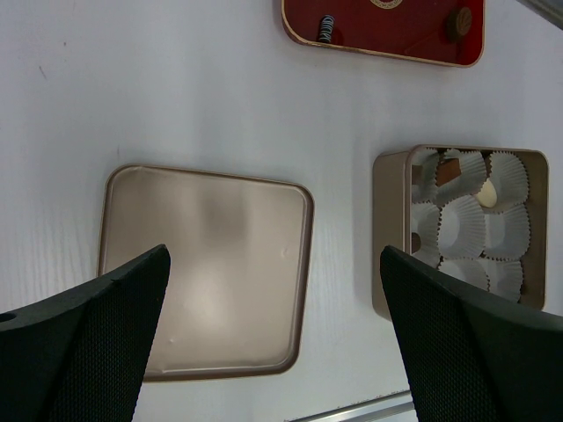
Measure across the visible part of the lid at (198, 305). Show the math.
Physical size ≈ 18.9 cm
Endpoints: (191, 379), (212, 173)
Size in pixels = √((212 - 191)² + (379 - 173)²) = 207 px
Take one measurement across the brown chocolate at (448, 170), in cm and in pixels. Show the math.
Physical size ≈ 2.4 cm
Endpoints: (448, 159), (448, 181)
Size in pixels = 181 - 159 = 22 px
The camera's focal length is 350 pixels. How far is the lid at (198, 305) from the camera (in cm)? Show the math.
Distance from the camera = focal length · physical size / size in pixels = 350 · 18.9 / 207 = 32.0 cm
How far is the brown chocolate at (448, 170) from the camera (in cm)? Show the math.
Distance from the camera = focal length · physical size / size in pixels = 350 · 2.4 / 22 = 38.2 cm
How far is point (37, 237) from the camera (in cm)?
27.3
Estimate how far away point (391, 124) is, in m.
0.373
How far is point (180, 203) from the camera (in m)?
0.307
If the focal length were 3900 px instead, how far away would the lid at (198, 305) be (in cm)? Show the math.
Distance from the camera = focal length · physical size / size in pixels = 3900 · 18.9 / 207 = 356.1 cm
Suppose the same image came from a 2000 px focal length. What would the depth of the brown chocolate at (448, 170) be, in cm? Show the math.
Distance from the camera = focal length · physical size / size in pixels = 2000 · 2.4 / 22 = 218.2 cm
